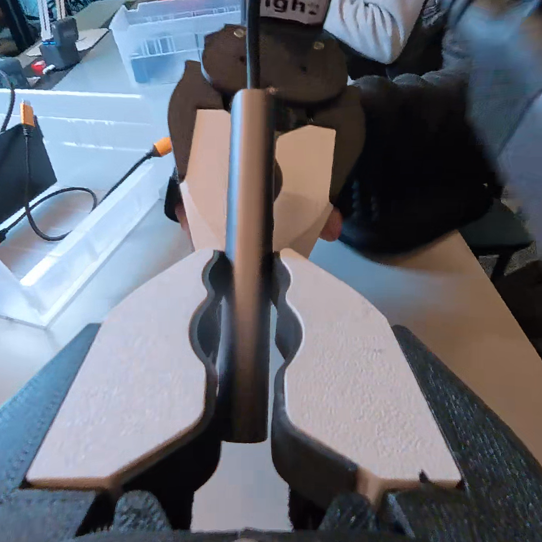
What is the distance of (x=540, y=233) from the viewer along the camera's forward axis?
137mm

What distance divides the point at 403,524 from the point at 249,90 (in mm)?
118

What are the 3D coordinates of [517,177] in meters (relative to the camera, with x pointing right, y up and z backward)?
(0.079, 0.030, -0.140)

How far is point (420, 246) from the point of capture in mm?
358

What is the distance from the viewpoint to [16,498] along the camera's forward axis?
57 mm

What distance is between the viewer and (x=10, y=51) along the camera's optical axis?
3850 millimetres

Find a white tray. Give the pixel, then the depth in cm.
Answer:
[85, 132], 41.6 cm

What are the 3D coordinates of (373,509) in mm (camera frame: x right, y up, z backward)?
(15, -37, -63)

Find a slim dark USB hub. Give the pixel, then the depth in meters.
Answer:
[251,196], 0.128 meters

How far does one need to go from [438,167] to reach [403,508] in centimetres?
37.5

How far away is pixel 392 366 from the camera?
0.278 feet

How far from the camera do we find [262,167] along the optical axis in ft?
0.424

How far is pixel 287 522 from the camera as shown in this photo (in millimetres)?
205

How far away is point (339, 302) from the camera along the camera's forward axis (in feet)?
0.338
